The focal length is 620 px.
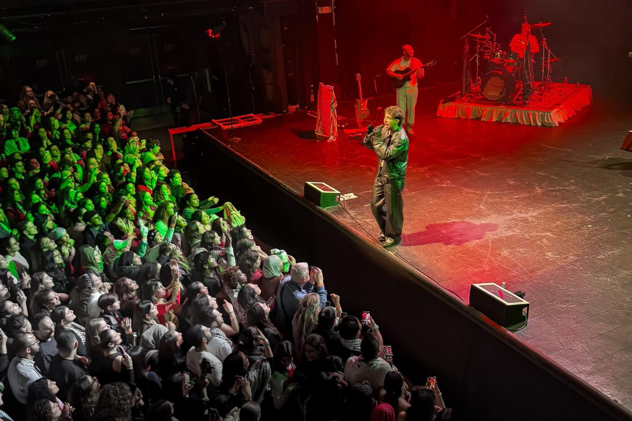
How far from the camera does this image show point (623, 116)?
10352 mm

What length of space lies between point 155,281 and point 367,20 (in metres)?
9.15

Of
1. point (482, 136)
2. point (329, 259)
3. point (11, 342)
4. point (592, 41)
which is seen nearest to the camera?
point (11, 342)

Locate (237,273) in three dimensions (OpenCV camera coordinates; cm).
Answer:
(-69, 56, 553)

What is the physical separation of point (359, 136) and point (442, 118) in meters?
1.81

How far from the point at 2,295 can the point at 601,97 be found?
10783mm

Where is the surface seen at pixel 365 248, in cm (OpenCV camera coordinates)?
(54, 41, 671)

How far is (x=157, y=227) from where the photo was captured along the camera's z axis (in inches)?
265

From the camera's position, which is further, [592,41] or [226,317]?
[592,41]

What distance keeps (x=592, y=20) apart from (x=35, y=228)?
10.7 m

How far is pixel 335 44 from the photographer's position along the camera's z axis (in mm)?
12742

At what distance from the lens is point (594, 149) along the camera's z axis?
8.95 meters

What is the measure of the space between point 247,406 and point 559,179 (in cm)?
550

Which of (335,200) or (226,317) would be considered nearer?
(226,317)

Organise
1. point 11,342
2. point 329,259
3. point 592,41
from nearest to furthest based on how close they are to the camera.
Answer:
1. point 11,342
2. point 329,259
3. point 592,41

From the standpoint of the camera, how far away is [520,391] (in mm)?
4754

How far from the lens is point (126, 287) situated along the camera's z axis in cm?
527

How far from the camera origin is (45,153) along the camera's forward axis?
844 cm

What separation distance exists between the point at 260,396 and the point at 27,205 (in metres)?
4.22

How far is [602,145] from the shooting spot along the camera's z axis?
9.07m

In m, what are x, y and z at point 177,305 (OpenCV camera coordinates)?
(-1.21, 0.83, 5.44)

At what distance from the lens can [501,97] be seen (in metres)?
10.8

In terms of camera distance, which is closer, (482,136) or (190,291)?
(190,291)
